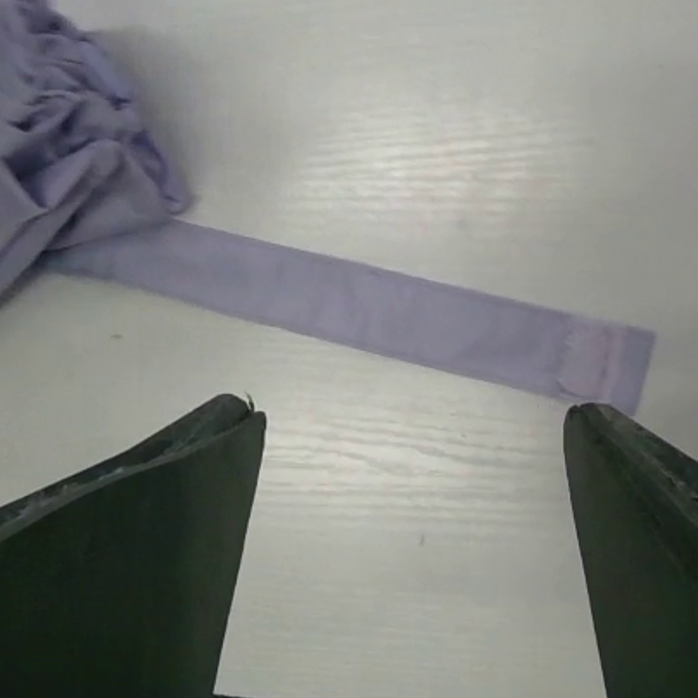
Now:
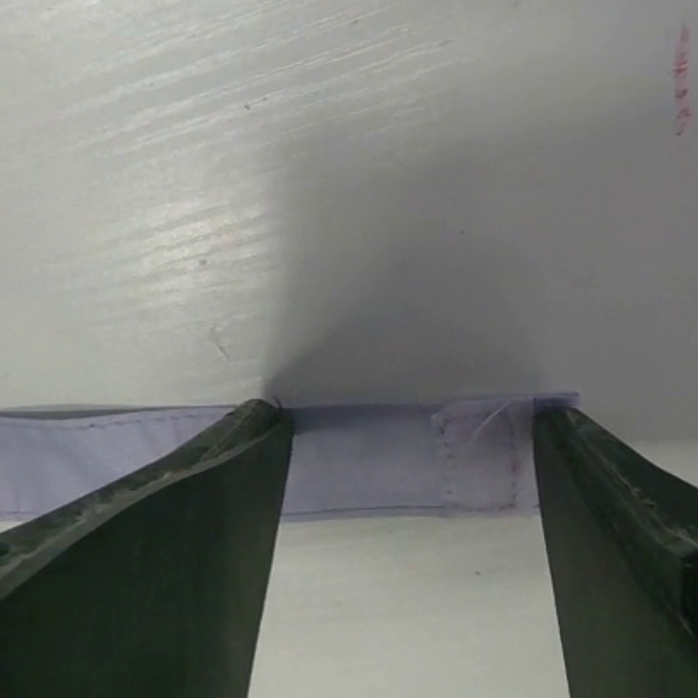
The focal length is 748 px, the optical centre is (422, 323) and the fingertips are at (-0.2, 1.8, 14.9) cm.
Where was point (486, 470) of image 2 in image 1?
[586, 369]
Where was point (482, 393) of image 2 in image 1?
[598, 315]
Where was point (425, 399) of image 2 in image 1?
[565, 309]
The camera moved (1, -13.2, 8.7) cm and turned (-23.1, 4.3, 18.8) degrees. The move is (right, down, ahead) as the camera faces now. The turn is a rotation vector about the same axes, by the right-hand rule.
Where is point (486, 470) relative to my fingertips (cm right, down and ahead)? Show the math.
Same point in image 1: (586, 369)
Lens distortion: small
Corrected for the turn = (586, 369) rotated by (23.1, -4.3, -18.8) degrees = (493, 13)
Parallax in y = 13 - 470 = -457 px
Pixels from centre = 13 - 323 = -310 px
Depth = (focal length * move down - pixels from centre * move ahead) / parallax = (748 * (-13.2) - (-310) * 8.7) / (-457) = (-9873.6 - (-2697)) / (-457) = -7176.6 / (-457) = 15.7 cm
Right of the camera = (x - centre x) * depth / focal length = (486 - 422) * 15.7 / 748 = 1.3 cm
Down from the camera = (y - centre y) * depth / focal length = (470 - 323) * 15.7 / 748 = 3.1 cm
Offset = (right, down, depth) - fingertips = (1.3, 3.1, 15.7) - (-0.2, 1.8, 14.9) = (1.5, 1.3, 0.8) cm
Between the fingers? maybe
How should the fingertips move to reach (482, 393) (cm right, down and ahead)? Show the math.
Same point in image 1: (598, 315)
Lens distortion: small
Corrected for the turn = (598, 315) rotated by (23.1, -4.3, -18.8) degrees = (490, -52)
Parallax in y = -52 - 393 = -445 px
Pixels from centre = -52 - 323 = -375 px
Depth = (focal length * move down - pixels from centre * move ahead) / parallax = (748 * (-13.2) - (-375) * 8.7) / (-445) = (-9873.6 - (-3262.5)) / (-445) = -6611.1 / (-445) = 14.9 cm
Right of the camera = (x - centre x) * depth / focal length = (482 - 422) * 14.9 / 748 = 1.2 cm
Down from the camera = (y - centre y) * depth / focal length = (393 - 323) * 14.9 / 748 = 1.4 cm
Offset = (right, down, depth) - fingertips = (1.2, 1.4, 14.9) - (-0.2, 1.8, 14.9) = (1.4, -0.4, 0.0) cm
Between the fingers? yes
